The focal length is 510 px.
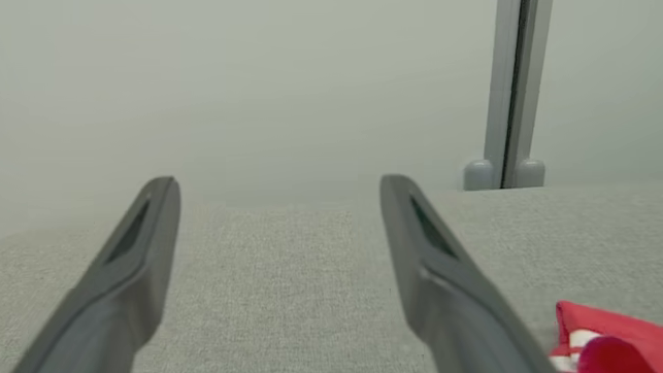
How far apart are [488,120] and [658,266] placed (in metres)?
0.45

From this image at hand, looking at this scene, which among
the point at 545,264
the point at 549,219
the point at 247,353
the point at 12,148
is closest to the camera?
the point at 247,353

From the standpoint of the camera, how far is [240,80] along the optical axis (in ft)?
2.33

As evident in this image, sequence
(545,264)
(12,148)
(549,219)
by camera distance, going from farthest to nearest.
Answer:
(12,148) → (549,219) → (545,264)

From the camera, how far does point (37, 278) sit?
36.5cm

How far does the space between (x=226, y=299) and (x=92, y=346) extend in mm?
266

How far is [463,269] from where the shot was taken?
8.4 centimetres

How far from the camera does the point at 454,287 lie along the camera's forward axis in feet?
0.27

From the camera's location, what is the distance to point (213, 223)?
0.42 metres

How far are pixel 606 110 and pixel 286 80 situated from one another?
46.2cm

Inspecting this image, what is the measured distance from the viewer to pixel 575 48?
0.70 meters

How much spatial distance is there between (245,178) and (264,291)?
18.56 inches

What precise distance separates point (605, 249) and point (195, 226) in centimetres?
30.2

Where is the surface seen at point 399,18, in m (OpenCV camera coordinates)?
(0.093, -0.228, 0.674)

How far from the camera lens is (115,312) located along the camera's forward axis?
7.0cm

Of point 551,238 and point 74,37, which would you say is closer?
point 551,238

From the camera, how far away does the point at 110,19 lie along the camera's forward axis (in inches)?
26.08

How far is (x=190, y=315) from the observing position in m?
0.31

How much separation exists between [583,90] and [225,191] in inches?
21.48

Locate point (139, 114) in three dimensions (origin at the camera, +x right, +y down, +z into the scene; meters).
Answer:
(-0.285, -0.108, 0.731)

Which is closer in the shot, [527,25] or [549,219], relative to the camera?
[549,219]

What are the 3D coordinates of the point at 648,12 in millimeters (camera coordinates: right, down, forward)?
(420, -231, 673)

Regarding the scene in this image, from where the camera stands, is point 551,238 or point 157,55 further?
point 157,55
